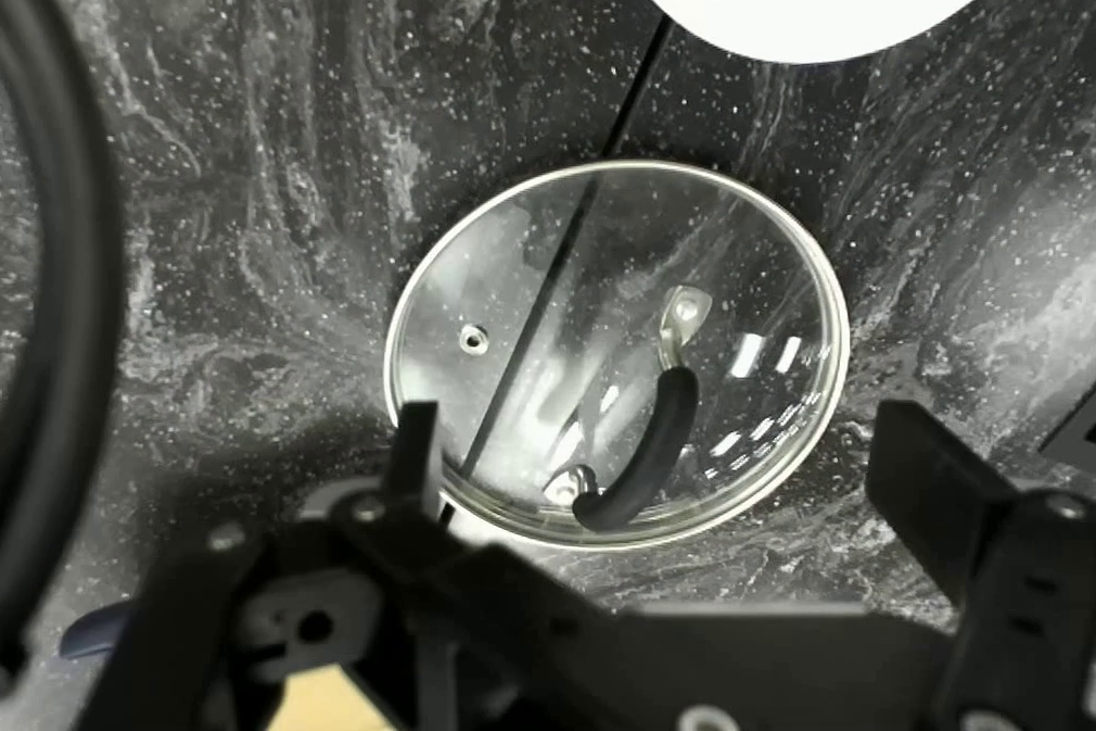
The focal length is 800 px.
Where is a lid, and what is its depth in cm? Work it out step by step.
Pixel: (692, 287)
Edge pixels: (386, 354), (846, 354)
Size in the image = 846 - 386 = 460 px
Actual size: about 17.2 cm
Depth = focal length * actual size / size in the image = 800 * 17.2 / 460 = 29.9 cm
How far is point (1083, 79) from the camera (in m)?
0.254
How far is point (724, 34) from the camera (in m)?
0.201
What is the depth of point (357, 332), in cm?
29.4
